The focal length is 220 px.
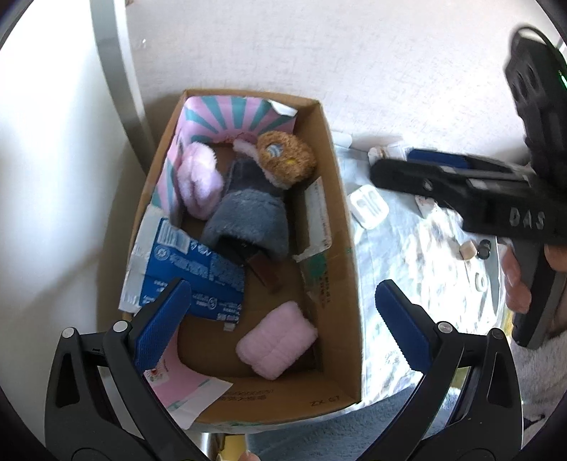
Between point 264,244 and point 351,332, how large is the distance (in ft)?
0.381

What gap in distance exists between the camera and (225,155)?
0.969ft

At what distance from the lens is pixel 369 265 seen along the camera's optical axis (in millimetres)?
308

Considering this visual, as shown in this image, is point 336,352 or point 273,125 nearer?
point 336,352

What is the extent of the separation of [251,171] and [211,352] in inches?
8.54

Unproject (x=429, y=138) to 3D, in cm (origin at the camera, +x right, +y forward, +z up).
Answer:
(27.1, 31.4, 16.9)

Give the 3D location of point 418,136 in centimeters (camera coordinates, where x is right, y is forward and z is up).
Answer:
(24.1, 31.2, 16.8)

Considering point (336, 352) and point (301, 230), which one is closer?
point (336, 352)

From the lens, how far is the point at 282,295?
0.870 feet

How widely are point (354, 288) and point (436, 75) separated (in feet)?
1.023

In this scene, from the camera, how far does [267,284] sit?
0.253 meters

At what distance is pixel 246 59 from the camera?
198mm

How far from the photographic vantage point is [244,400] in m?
0.162

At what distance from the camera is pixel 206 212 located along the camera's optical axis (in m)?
0.239

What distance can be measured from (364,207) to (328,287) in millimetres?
166

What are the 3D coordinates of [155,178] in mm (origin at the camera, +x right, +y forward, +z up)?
(-116, 171, 47)

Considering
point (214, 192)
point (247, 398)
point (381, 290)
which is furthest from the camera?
point (214, 192)

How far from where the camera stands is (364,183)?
13.65 inches

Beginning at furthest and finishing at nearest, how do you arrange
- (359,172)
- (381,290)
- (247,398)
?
(359,172) → (247,398) → (381,290)

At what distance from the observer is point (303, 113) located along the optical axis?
0.855 feet

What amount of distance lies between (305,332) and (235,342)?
0.084 meters

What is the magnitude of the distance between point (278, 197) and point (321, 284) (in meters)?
0.102

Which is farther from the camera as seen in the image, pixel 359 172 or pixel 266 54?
pixel 359 172
